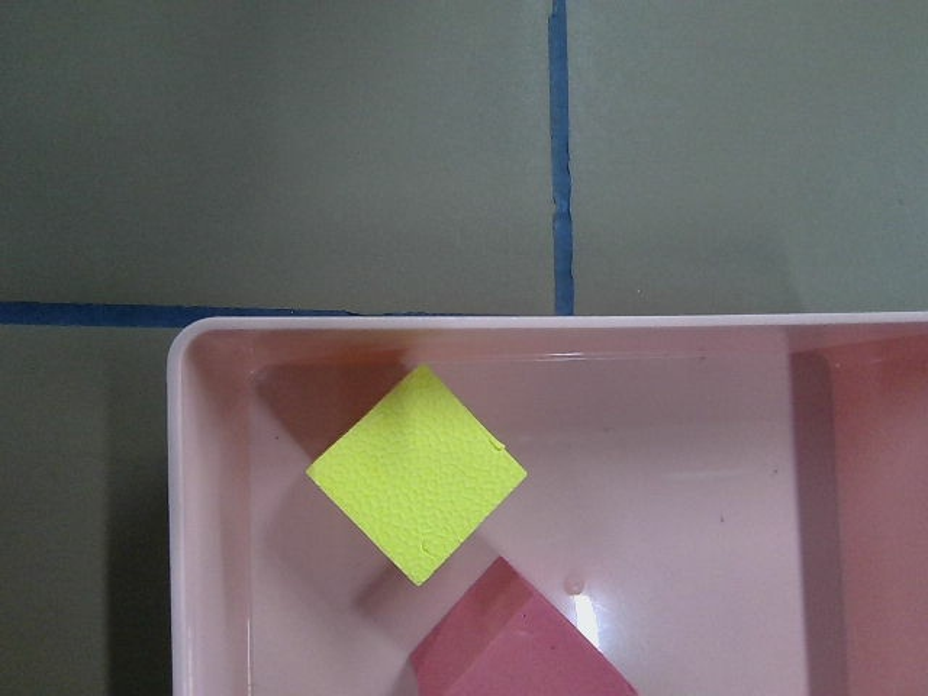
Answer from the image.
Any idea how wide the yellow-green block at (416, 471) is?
6.0 cm.
